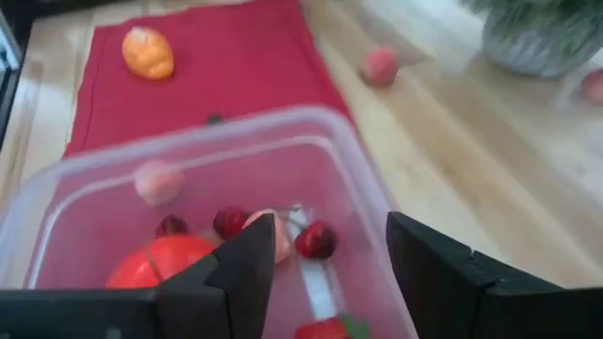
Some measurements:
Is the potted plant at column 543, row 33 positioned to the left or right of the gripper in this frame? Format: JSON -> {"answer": "right"}
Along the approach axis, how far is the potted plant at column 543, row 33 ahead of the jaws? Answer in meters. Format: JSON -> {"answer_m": 0.153}
